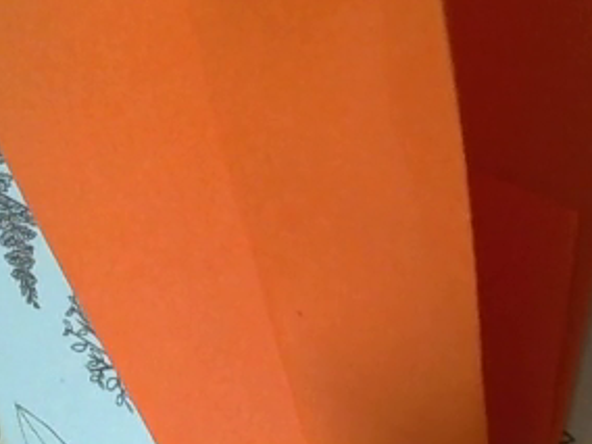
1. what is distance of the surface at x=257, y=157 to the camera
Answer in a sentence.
From the lens, the surface at x=257, y=157 is about 0.085 m away.
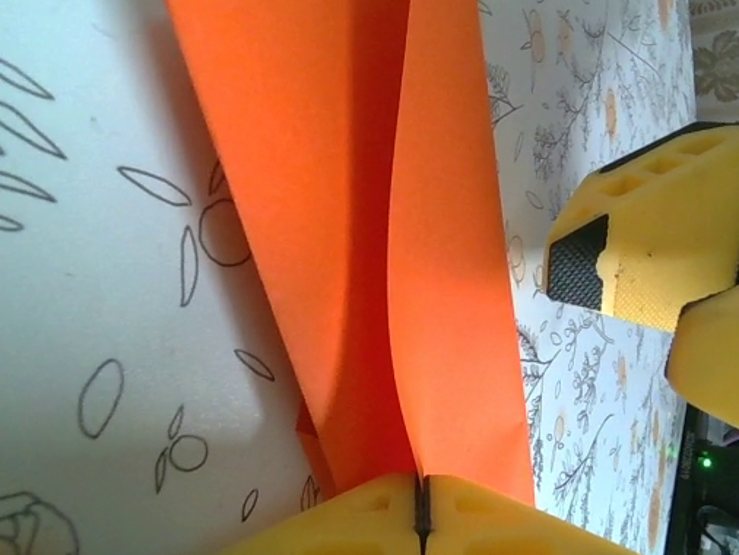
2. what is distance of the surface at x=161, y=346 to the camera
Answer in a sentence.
From the lens, the surface at x=161, y=346 is about 0.069 m away.
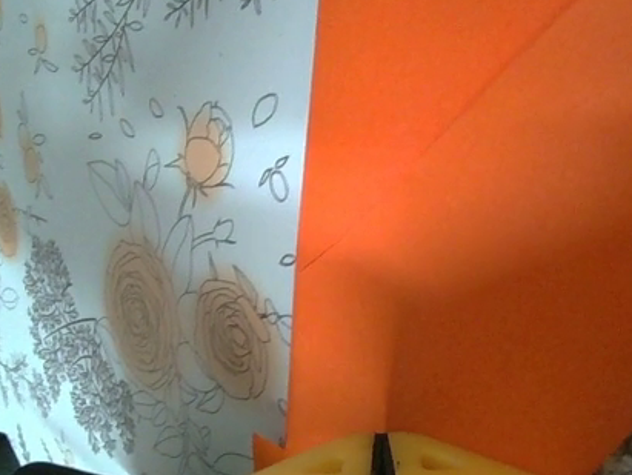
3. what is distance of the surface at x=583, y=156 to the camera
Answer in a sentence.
From the lens, the surface at x=583, y=156 is about 0.066 m away.
